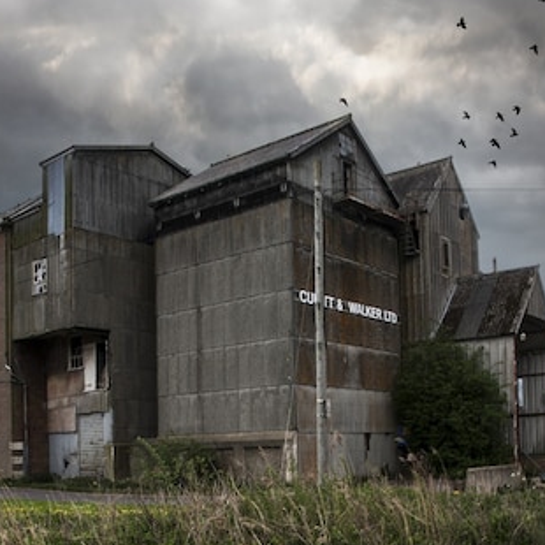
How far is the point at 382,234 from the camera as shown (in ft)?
119

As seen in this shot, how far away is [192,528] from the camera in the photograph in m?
11.5

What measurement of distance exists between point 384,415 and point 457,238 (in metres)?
9.54

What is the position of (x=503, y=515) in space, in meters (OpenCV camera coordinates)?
(3.32, 3.50, 13.12)

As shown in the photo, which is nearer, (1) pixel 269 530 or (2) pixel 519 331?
(1) pixel 269 530

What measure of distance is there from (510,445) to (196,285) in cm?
1313

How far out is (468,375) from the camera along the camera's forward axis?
1324 inches

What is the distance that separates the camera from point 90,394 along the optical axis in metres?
36.3

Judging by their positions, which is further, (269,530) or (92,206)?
(92,206)

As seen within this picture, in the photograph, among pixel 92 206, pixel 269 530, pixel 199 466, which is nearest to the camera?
pixel 269 530

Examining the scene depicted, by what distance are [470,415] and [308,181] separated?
10.3 meters

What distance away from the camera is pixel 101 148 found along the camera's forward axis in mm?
36200

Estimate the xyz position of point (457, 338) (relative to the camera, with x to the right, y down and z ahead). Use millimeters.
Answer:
(7330, 2606, 36061)

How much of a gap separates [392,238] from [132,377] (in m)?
11.9

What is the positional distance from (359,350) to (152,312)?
29.7ft

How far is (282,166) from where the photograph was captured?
105 feet

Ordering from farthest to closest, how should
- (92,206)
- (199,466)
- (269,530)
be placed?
(92,206), (199,466), (269,530)

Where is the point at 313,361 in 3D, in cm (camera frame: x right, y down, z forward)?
(143, 308, 3168)

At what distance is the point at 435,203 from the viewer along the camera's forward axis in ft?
126

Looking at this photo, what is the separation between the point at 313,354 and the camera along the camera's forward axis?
105ft

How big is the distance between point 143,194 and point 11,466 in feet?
41.5

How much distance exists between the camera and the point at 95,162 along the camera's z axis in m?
36.1
